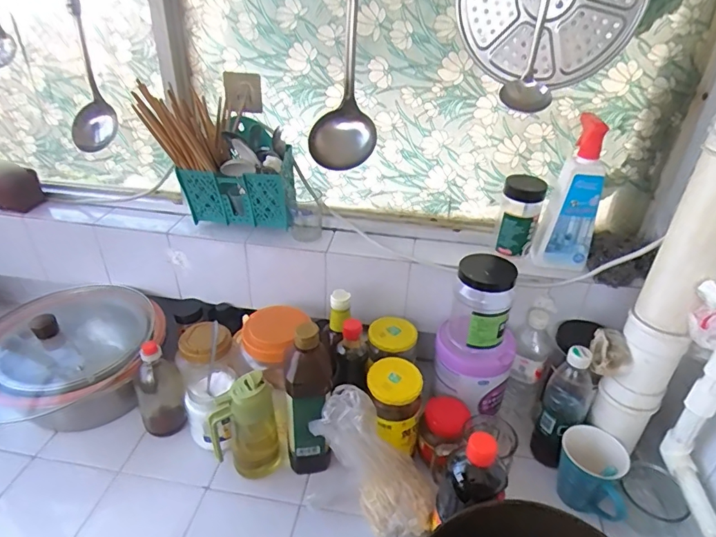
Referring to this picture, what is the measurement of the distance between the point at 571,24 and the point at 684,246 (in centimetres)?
33.9

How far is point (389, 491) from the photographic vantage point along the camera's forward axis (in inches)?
27.33

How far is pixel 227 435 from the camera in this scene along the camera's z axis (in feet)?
2.500

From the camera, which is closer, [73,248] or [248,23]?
[248,23]

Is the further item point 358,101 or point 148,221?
point 148,221

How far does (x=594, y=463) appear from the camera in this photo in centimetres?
66.4

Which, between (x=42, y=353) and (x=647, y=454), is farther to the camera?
(x=42, y=353)

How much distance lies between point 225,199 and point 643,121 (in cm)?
69.1

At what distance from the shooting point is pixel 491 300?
705 mm

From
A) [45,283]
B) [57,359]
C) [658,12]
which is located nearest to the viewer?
[658,12]

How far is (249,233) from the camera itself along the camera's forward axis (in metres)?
0.872

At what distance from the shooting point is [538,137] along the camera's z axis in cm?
76.2

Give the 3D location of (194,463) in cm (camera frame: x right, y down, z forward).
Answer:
(-26.8, 31.9, 76.6)

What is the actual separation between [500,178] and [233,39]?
20.39 inches

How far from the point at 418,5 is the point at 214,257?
1.821 ft

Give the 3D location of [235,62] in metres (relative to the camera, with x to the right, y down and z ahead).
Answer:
(-0.201, -0.337, 0.765)

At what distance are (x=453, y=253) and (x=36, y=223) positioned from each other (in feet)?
2.668

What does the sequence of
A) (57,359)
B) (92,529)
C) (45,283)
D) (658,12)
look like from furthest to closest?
(45,283) → (57,359) → (92,529) → (658,12)

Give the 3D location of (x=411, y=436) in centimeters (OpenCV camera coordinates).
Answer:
(8.3, 26.3, 73.4)

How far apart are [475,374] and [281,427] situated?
350mm

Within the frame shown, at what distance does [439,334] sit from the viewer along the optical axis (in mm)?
792

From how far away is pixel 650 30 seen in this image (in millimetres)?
666

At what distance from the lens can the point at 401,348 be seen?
79.0 centimetres
